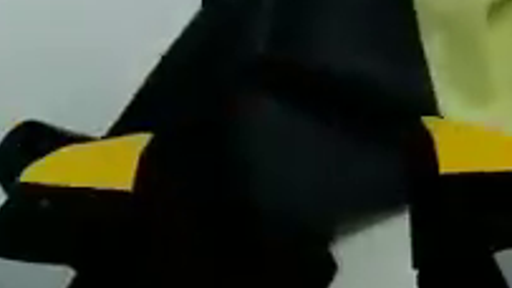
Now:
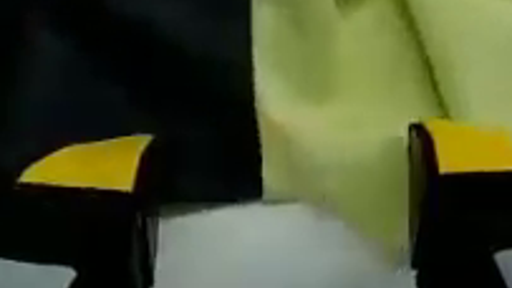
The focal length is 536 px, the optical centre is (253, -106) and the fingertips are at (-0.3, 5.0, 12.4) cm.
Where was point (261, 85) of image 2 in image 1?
[442, 101]
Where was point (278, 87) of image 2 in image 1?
[455, 99]
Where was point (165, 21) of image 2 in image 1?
[364, 73]
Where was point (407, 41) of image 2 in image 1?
out of view
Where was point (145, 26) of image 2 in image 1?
[350, 82]
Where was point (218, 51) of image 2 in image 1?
[414, 88]
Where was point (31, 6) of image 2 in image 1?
[240, 85]
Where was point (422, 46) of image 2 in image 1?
out of view
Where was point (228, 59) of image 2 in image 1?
[423, 92]
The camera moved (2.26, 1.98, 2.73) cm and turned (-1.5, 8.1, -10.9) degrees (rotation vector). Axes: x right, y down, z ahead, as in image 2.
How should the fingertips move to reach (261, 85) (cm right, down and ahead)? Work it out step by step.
Same point in image 1: (442, 101)
Lens distortion: too large to triangulate
Estimated depth ~ 13.3 cm
Right of the camera ~ 0.2 cm
Down from the camera ~ 4.9 cm
Offset = (right, down, depth) - fingertips = (0.2, 4.9, 13.3) - (-0.3, 5.0, 12.4) = (0.5, -0.1, 0.9) cm
Would closing now pinch that exact spot? maybe
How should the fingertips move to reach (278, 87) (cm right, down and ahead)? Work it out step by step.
Same point in image 1: (455, 99)
Lens distortion: too large to triangulate
Estimated depth ~ 13.3 cm
Right of the camera ~ 0.6 cm
Down from the camera ~ 5.0 cm
Offset = (right, down, depth) - fingertips = (0.6, 5.0, 13.3) - (-0.3, 5.0, 12.4) = (0.9, 0.0, 0.9) cm
Would closing now pinch that exact spot? maybe
